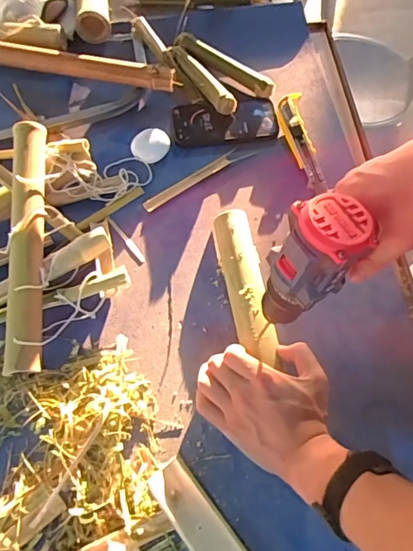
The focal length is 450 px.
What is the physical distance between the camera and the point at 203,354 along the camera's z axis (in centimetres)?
50.0

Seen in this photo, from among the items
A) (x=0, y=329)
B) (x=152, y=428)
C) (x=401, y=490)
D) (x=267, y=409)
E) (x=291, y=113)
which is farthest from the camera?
(x=291, y=113)

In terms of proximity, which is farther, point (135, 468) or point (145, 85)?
point (145, 85)

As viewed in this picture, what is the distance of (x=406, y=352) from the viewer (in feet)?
1.643

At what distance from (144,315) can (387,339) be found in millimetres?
282

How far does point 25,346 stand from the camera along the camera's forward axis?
0.479 metres

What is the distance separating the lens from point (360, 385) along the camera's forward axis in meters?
0.489

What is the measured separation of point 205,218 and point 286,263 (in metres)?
0.258

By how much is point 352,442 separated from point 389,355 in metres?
0.109

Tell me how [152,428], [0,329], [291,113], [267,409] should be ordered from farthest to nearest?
1. [291,113]
2. [0,329]
3. [152,428]
4. [267,409]

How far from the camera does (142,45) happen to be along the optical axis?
2.417 ft

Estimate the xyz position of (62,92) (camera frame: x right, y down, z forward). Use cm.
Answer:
(-22.6, -28.6, 71.2)

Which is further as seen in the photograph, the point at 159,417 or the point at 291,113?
the point at 291,113

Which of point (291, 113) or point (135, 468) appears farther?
point (291, 113)

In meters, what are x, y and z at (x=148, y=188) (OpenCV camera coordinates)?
(-0.079, -0.118, 0.612)

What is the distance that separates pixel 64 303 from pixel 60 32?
0.451 m

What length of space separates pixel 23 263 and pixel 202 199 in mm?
241

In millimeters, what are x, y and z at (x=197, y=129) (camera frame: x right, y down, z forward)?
(-13, -209, 650)

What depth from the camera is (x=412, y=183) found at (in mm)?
328

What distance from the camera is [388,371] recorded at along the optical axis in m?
0.495

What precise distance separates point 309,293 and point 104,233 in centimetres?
28.6

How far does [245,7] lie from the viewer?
30.44 inches

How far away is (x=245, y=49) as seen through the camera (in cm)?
74.2
